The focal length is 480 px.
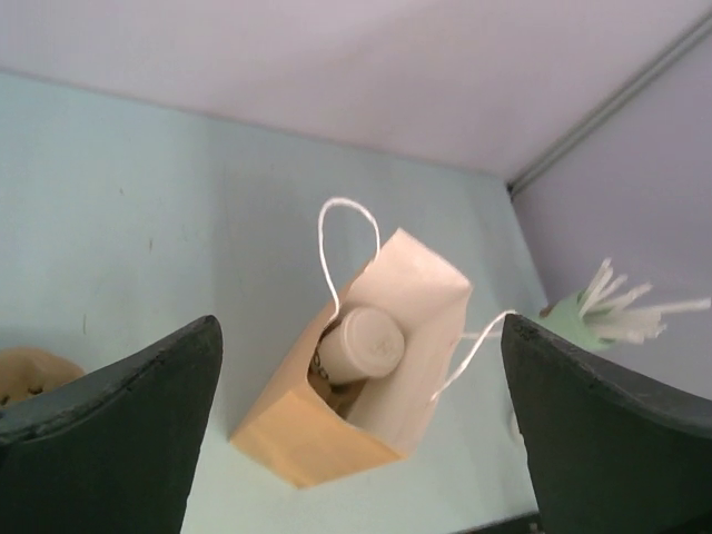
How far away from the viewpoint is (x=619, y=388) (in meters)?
0.086

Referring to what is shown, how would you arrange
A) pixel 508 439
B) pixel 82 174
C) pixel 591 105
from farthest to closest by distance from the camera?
pixel 591 105
pixel 508 439
pixel 82 174

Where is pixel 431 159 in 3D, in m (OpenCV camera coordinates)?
(0.166, -0.236, 1.052)

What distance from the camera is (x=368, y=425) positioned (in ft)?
1.801

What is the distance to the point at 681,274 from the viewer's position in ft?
2.785

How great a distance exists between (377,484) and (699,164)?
0.779 m

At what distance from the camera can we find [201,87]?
30.67 inches

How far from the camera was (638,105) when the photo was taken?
94.0 cm

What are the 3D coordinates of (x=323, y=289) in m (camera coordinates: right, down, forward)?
(-0.052, 0.037, 0.772)

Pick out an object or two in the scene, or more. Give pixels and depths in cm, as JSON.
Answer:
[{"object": "white-lidded cream paper cup", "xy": [365, 343], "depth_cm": 58.9}]

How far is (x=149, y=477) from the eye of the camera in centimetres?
10.0

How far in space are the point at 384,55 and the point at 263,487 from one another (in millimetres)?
672

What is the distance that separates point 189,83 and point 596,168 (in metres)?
0.825

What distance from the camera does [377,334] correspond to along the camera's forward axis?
60.3 cm

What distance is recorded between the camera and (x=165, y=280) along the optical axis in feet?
2.171

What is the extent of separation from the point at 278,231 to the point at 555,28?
22.85 inches

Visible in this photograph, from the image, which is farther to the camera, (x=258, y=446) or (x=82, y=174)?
(x=82, y=174)

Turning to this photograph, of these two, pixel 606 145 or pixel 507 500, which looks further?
pixel 606 145
